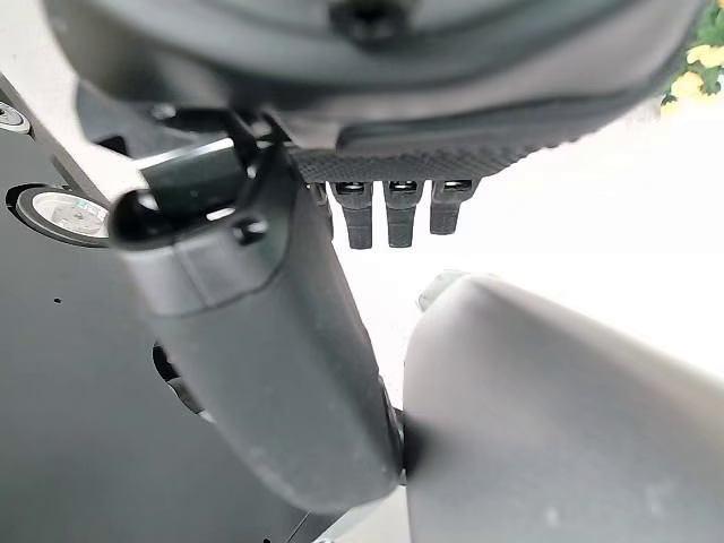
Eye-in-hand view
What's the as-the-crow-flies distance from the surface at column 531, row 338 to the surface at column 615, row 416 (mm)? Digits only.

27

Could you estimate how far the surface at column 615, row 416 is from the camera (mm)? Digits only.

70

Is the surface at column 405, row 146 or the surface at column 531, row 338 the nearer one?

surface at column 405, row 146

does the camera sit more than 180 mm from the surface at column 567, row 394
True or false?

false

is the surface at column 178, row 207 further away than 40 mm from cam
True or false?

true

